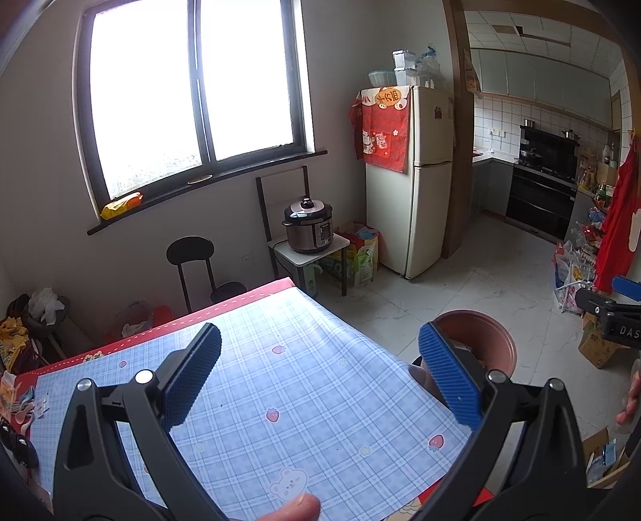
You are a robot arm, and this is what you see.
> What's the depth to the spot at [254, 92] (m)?
1.30 meters
> Give the depth of the spot at [489, 174] relative to the camera. Measure in m.
2.50 meters
> How much distance separates the camera from the spot at [148, 110] (m)?
0.94 meters
> Nearer to camera: the spot at [232, 178], or the spot at [466, 180]?
the spot at [232, 178]
> So how far away from us is the spot at [313, 120] in this picture (m)?
1.48 meters
